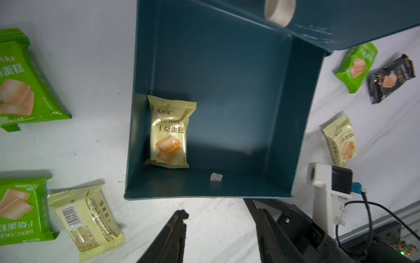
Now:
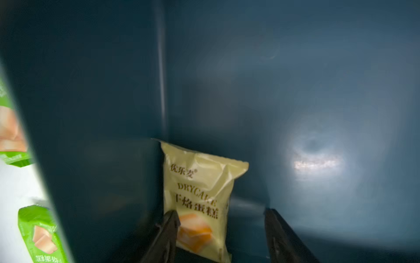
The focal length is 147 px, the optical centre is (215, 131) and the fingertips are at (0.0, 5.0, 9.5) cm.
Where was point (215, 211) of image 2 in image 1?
[183, 129]
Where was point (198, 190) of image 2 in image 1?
[173, 120]
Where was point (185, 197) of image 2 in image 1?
[166, 125]
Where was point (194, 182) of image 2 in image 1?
[170, 117]
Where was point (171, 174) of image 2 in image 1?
[157, 115]
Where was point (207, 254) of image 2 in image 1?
[177, 161]
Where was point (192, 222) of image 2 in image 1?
[169, 141]
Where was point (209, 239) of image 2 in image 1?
[178, 150]
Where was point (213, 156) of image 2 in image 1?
[180, 101]
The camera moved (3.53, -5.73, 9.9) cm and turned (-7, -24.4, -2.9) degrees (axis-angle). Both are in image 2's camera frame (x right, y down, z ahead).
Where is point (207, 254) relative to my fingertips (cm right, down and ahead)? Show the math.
Match in image 1: (177, 161)
Lens distortion: small
With the camera's turn undone = (177, 161) rotated by (7, 24.4, 2.9) degrees = (240, 142)
Disparity in y = 142 − 254 = -112 px
Pixels from centre = 142 − 131 = 11 px
Depth = (focal length × move down − pixels from centre × move ahead) / disparity = (147 × (-5.73) − 11 × 9.9) / (-112) = (-842.31 − 108.9) / (-112) = -951.21 / (-112) = 8.5 cm
Right of the camera ≈ -0.4 cm
Down from the camera ≈ 6.6 cm
Offset = (right, down, depth) − fingertips = (-0.4, 6.6, 8.5) − (0.0, 5.0, 9.5) = (-0.4, 1.6, -1.0) cm
Between the fingers? yes
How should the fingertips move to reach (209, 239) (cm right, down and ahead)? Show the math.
Match in image 1: (178, 150)
Lens distortion: small
With the camera's turn undone = (178, 150) rotated by (7, 24.4, 2.9) degrees = (241, 131)
Disparity in y = 131 − 239 = -108 px
Pixels from centre = 131 − 131 = 0 px
Depth = (focal length × move down − pixels from centre × move ahead) / disparity = (147 × (-5.73) − 0 × 9.9) / (-108) = (-842.31 − 0) / (-108) = -842.31 / (-108) = 7.8 cm
Right of the camera ≈ -0.3 cm
Down from the camera ≈ 5.3 cm
Offset = (right, down, depth) − fingertips = (-0.3, 5.3, 7.8) − (0.0, 5.0, 9.5) = (-0.3, 0.3, -1.7) cm
Between the fingers? yes
